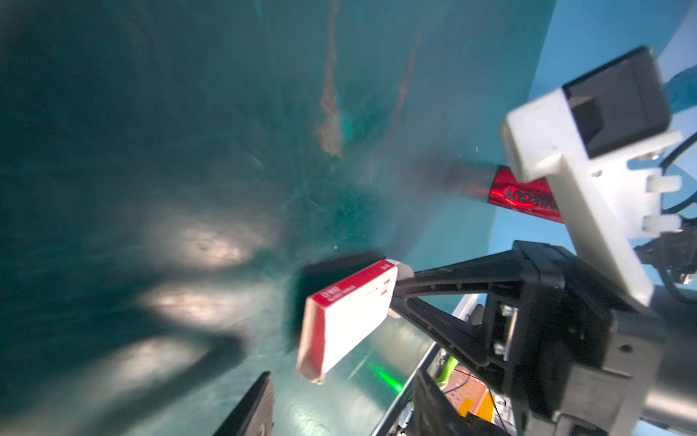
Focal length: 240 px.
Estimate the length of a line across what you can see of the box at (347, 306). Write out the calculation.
Physical size: about 7.4 cm
Opposite edges: (298, 357), (393, 260)
Size in pixels = sqrt((393 - 298)^2 + (357 - 260)^2) = 136 px
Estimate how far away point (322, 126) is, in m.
0.089
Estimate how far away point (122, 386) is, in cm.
6.9
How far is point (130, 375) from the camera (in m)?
0.070
